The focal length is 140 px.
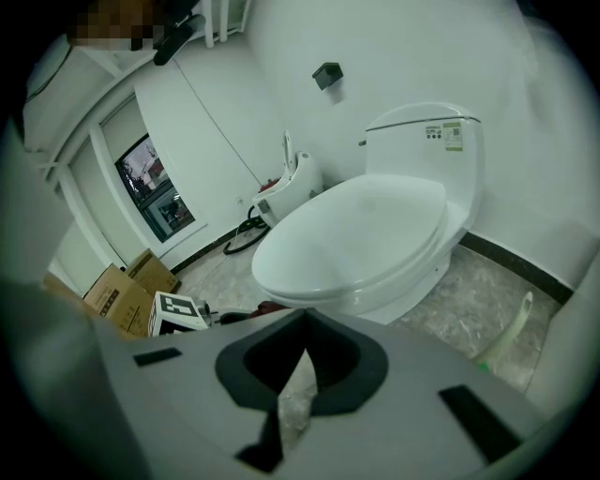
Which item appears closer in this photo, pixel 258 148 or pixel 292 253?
pixel 292 253

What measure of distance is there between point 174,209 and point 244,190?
3.066 ft

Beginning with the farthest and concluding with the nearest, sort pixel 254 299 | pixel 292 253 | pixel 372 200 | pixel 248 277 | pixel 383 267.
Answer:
1. pixel 248 277
2. pixel 254 299
3. pixel 372 200
4. pixel 292 253
5. pixel 383 267

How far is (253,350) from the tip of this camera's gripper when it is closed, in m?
0.058

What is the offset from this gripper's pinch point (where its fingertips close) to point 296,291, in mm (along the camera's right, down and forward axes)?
(-5, 22, 87)

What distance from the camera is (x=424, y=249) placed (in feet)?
0.569

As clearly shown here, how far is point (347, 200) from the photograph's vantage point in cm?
34.9

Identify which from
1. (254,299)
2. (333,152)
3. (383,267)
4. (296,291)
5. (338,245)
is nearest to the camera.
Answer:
(383,267)

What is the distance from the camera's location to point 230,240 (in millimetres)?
1726

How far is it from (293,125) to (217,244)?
1.741 meters

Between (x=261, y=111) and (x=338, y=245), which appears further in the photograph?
(x=261, y=111)

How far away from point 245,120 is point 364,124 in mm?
1400

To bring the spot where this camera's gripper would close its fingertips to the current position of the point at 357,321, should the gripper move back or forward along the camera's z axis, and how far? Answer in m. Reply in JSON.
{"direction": "back", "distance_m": 0.031}

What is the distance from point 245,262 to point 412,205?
4.058ft

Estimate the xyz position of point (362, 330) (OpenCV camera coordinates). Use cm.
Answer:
(2.9, 4.8, 6.3)

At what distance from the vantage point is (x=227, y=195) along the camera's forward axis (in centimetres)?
158.2

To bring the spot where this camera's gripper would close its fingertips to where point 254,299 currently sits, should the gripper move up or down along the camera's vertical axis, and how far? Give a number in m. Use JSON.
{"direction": "down", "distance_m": 0.326}

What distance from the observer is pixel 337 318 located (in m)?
0.082

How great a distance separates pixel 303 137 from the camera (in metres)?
1.316

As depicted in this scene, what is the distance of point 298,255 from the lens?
25.2 cm

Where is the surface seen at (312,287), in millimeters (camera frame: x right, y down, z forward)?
(10, 67, 187)

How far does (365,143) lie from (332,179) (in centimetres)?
89.0

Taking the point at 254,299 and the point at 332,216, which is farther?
the point at 254,299

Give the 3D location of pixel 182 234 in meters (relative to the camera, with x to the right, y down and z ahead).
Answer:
(-1.613, -0.041, 1.515)

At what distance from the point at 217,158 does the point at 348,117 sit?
1.451m

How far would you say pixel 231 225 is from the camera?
1736mm

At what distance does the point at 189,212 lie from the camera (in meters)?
1.471
